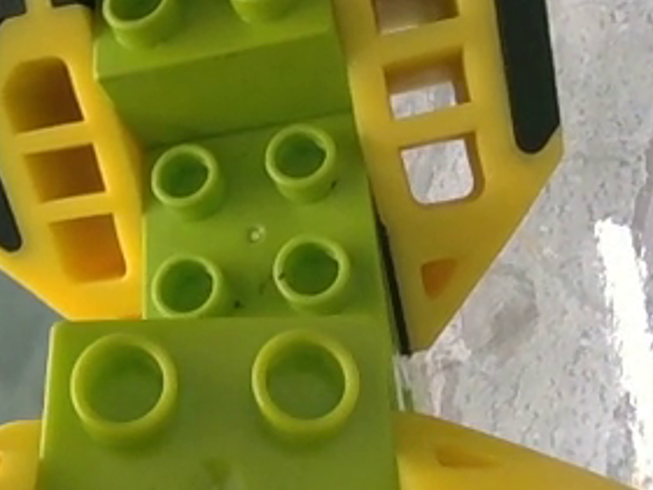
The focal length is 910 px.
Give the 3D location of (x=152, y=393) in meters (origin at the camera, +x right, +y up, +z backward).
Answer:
(-0.016, -0.013, -0.084)

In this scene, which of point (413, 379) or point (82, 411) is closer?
point (82, 411)

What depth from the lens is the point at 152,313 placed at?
0.385 feet

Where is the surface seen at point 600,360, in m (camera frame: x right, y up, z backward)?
(0.076, -0.032, -0.276)

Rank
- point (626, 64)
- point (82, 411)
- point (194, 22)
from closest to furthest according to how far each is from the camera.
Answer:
1. point (82, 411)
2. point (194, 22)
3. point (626, 64)

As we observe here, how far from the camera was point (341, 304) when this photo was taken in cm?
11.5

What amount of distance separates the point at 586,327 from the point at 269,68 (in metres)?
0.19

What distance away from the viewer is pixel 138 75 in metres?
0.11

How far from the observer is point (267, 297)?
0.387ft

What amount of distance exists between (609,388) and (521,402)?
0.03m

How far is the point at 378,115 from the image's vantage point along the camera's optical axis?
12.0 cm

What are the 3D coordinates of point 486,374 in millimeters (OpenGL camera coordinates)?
(49, -39, -300)

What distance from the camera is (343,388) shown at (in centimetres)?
8.4

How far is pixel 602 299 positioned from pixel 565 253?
0.02 meters

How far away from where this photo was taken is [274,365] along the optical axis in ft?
0.28

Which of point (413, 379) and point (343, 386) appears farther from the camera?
point (413, 379)

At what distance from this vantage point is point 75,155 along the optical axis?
0.13 m

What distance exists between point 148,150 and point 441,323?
48mm

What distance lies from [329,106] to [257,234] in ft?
0.07

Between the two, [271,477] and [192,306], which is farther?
[192,306]

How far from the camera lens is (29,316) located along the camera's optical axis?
0.51m

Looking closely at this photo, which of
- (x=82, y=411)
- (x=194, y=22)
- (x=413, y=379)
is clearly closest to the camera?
(x=82, y=411)
